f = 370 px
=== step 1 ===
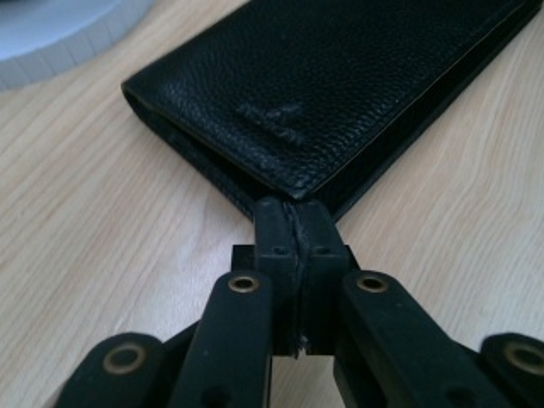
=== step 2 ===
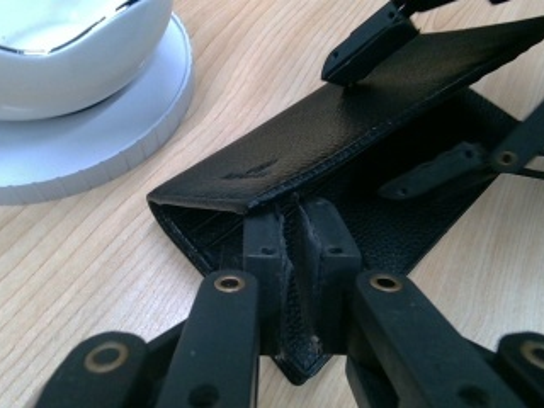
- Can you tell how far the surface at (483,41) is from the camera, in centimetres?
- Close to 15.4 centimetres.
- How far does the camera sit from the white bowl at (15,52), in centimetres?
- 11.7 centimetres, roughly.
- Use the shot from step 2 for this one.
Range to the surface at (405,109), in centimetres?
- Roughly 11.1 centimetres from the viewpoint.
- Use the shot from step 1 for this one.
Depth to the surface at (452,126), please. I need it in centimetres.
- That's 15.8 centimetres.
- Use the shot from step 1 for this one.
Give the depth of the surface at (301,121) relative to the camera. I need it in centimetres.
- The surface at (301,121) sits about 12.2 centimetres away.
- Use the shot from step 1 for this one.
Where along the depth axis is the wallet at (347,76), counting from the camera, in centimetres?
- Close to 13.2 centimetres.
